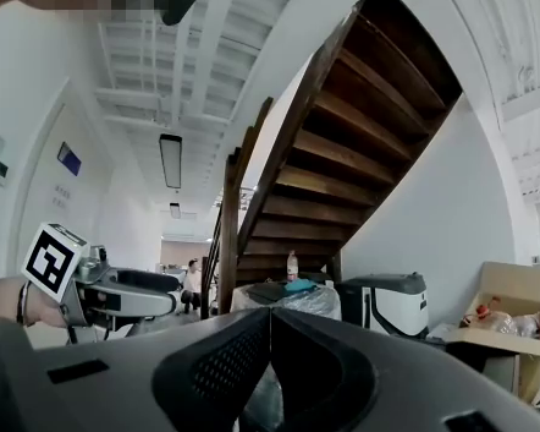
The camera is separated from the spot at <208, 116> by 1.37 m.
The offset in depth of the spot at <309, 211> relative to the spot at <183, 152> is -0.65 m.
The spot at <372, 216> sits 1.82 m from the camera.
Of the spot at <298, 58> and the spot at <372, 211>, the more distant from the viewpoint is the spot at <372, 211>.
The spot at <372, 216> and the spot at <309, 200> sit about 0.77 m from each other.
